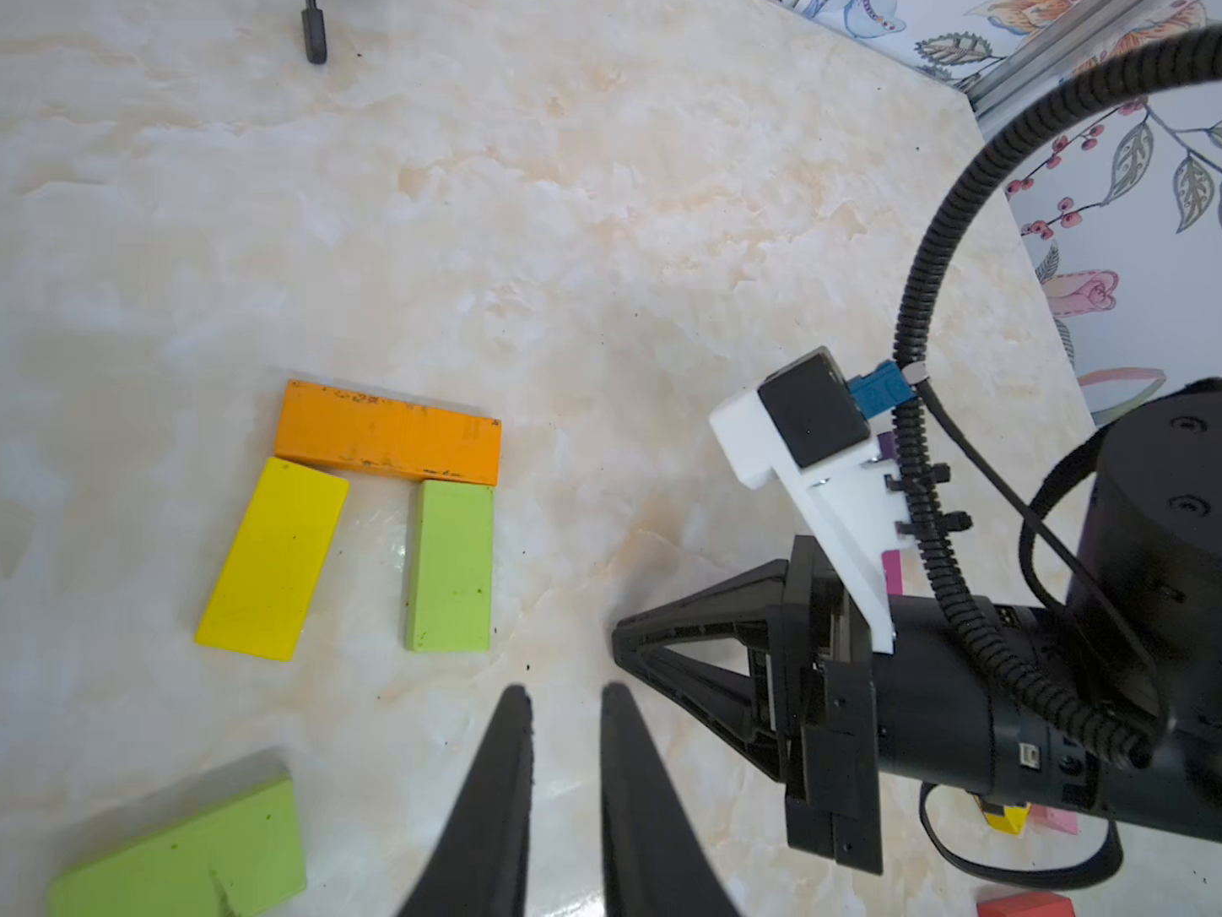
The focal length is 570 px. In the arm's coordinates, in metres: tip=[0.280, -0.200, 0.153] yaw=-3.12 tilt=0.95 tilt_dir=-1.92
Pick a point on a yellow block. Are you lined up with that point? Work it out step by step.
Yellow block: at (273, 560)
Going straight down, the gripper lands at: (400, 680)
Gap right in the picture ≈ -0.049 m
Gap up in the picture ≈ 0.036 m
Picture right, in the arm's axes = (cos(yaw), sin(yaw)) = (cos(-3.12), sin(-3.12)) = (-1.000, -0.022)
Picture up, in the arm's axes = (-sin(yaw), cos(yaw)) = (0.022, -1.000)
Move = gap right × picture right + gap up × picture up = -0.049 × (-1.000, -0.022) + 0.036 × (0.022, -1.000) = (0.050, -0.035) m
Target = tip + move = (0.280, -0.200) + (0.050, -0.035) = (0.330, -0.235) m
Distance to move = √(0.050² + (-0.035)²) = 0.061 m
Lined up (within 0.02 m)? 0.061 ≥ 0.02, so no
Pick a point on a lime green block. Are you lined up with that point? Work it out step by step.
Lime green block: at (451, 567)
Going straight down, the gripper lands at: (400, 680)
Gap right in the picture ≈ 0.013 m
Gap up in the picture ≈ 0.037 m
Picture right, in the arm's axes = (cos(yaw), sin(yaw)) = (cos(-3.12), sin(-3.12)) = (-1.000, -0.022)
Picture up, in the arm's axes = (-sin(yaw), cos(yaw)) = (0.022, -1.000)
Move = gap right × picture right + gap up × picture up = 0.013 × (-1.000, -0.022) + 0.037 × (0.022, -1.000) = (-0.012, -0.037) m
Target = tip + move = (0.280, -0.200) + (-0.012, -0.037) = (0.268, -0.237) m
Distance to move = √((-0.012)² + (-0.037)²) = 0.039 m
Lined up (within 0.02 m)? 0.039 ≥ 0.02, so no
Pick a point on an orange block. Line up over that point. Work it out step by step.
Orange block: at (390, 433)
Going straight down, the gripper lands at: (400, 680)
Gap right in the picture ≈ -0.015 m
Gap up in the picture ≈ 0.084 m
Picture right, in the arm's axes = (cos(yaw), sin(yaw)) = (cos(-3.12), sin(-3.12)) = (-1.000, -0.022)
Picture up, in the arm's axes = (-sin(yaw), cos(yaw)) = (0.022, -1.000)
Move = gap right × picture right + gap up × picture up = -0.015 × (-1.000, -0.022) + 0.084 × (0.022, -1.000) = (0.017, -0.084) m
Target = tip + move = (0.280, -0.200) + (0.017, -0.084) = (0.297, -0.284) m
Distance to move = √(0.017² + (-0.084)²) = 0.086 m
Already lined up (within 0.02 m)? 0.086 ≥ 0.02, so no
